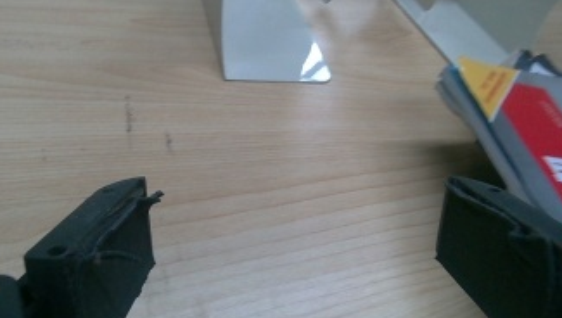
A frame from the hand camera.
How much more distant from the viewpoint is the spot at pixel column 40, row 2 than the spot at pixel column 483, row 116 in cm?
5
From the camera, how far is the spot at pixel column 47, row 139 in cm?
19
Distance from camera: which is greater, the spot at pixel column 153, row 130 or the spot at pixel column 334, row 89?
spot at pixel column 334, row 89
Give me the direct distance from the spot at pixel column 47, row 139 to the spot at pixel column 40, row 2. (Unit: cm)
13
Tell me the distance between the spot at pixel column 367, row 313 and the spot at pixel column 153, row 130. (Unit: cm)
15
Report the point-to-point distance between the spot at pixel column 334, row 89 and the spot at pixel column 483, row 116. (Unit: cm)
11
